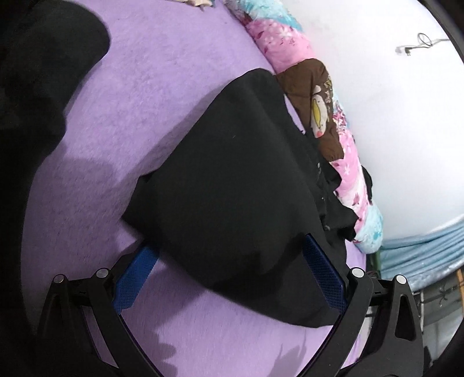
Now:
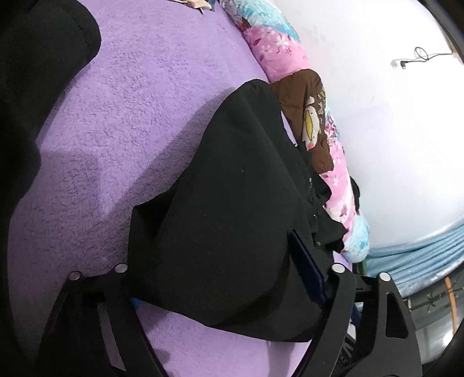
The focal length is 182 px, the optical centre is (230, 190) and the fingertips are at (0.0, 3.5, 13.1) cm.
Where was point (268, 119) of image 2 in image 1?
[272, 105]
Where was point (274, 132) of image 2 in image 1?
[279, 117]
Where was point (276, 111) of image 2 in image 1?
[280, 97]
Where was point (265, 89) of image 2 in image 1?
[268, 77]
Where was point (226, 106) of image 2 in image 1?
[228, 91]
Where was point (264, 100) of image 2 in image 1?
[267, 87]
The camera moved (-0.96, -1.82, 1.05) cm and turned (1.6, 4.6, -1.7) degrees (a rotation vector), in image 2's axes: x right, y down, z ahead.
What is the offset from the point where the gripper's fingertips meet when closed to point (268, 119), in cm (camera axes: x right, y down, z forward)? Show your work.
Same point in image 1: (272, 105)
Lens distortion: too large to triangulate
Depth ≈ 24.6 cm
Right of the camera ≈ 5.5 cm
Down from the camera ≈ -10.3 cm
Offset = (right, down, depth) − fingertips = (5.5, -10.3, 24.6) − (0.0, 3.5, 13.1) = (5.5, -13.8, 11.5) cm
Between the fingers? no
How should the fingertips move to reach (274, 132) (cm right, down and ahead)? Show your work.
Same point in image 1: (279, 117)
Lens distortion: too large to triangulate
Depth ≈ 25.7 cm
Right of the camera ≈ 6.6 cm
Down from the camera ≈ -8.7 cm
Offset = (right, down, depth) − fingertips = (6.6, -8.7, 25.7) − (0.0, 3.5, 13.1) = (6.6, -12.2, 12.6) cm
Between the fingers? no
